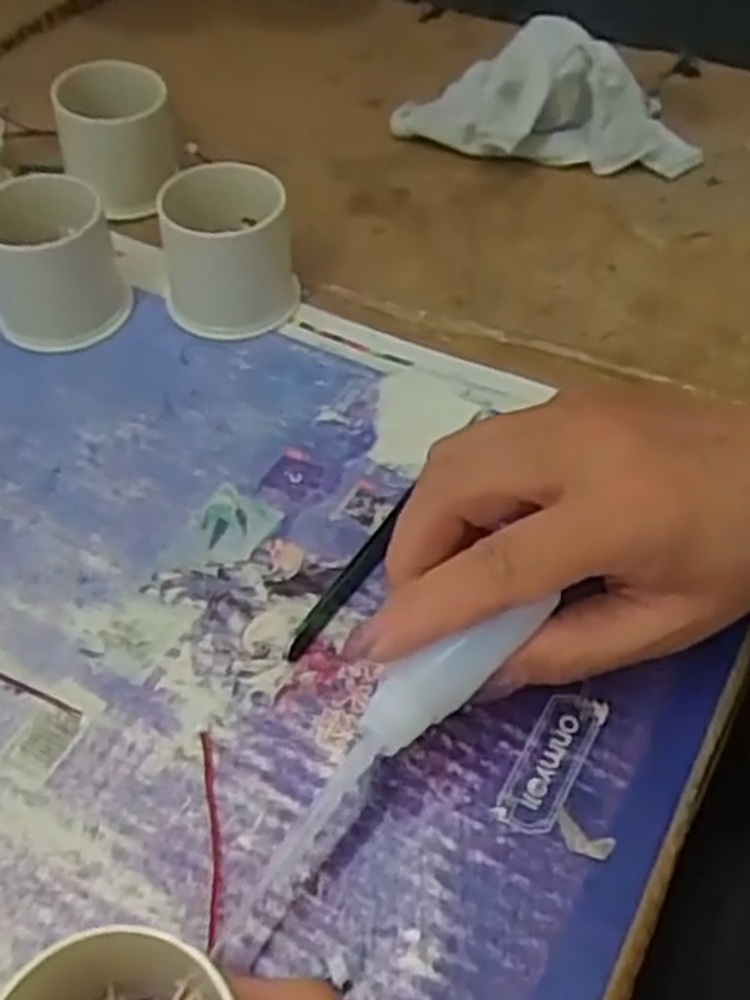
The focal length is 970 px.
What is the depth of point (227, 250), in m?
0.38
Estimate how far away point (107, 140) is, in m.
0.42
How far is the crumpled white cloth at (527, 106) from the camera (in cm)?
48.3
